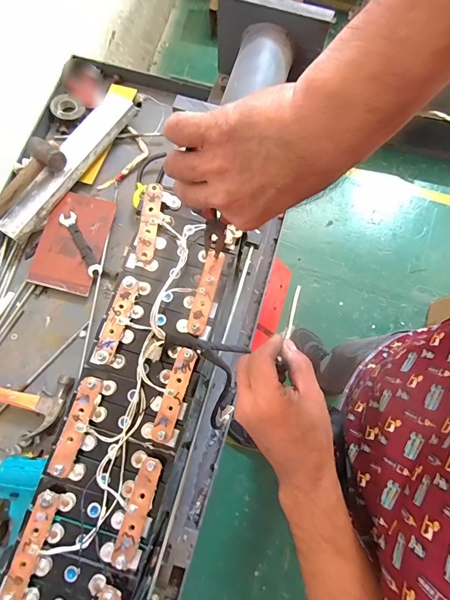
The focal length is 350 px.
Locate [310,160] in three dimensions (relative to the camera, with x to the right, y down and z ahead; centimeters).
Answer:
(5.6, -9.1, 22.8)

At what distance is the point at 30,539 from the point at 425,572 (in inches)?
14.37

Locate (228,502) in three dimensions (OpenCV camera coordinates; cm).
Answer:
(1.3, 74.0, 127.6)

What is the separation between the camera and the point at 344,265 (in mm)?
1494

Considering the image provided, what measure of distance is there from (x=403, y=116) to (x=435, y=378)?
0.200 meters

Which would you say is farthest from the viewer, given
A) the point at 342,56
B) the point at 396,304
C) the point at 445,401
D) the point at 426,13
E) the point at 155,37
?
the point at 155,37

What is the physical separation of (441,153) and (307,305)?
0.982 meters

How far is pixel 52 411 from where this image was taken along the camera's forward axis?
0.650 meters

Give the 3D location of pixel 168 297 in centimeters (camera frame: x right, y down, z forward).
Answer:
(-7.0, -0.3, 43.6)

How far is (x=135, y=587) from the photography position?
373mm

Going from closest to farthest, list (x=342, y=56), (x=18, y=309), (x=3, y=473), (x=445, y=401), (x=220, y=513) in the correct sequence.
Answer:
(x=342, y=56) → (x=445, y=401) → (x=3, y=473) → (x=18, y=309) → (x=220, y=513)

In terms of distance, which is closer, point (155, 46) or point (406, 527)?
point (406, 527)

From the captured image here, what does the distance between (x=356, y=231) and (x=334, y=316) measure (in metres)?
0.390

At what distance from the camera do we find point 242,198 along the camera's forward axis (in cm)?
25.5

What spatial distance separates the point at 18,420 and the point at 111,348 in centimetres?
42.7

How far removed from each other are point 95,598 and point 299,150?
0.450 metres

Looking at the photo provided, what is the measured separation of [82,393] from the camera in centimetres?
39.2

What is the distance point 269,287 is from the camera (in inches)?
56.25

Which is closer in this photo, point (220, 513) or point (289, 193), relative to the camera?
point (289, 193)

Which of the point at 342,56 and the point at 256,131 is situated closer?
the point at 342,56

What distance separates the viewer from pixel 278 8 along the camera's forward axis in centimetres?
59.0

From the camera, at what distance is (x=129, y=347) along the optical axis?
16.54 inches

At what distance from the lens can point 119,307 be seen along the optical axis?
0.419 meters
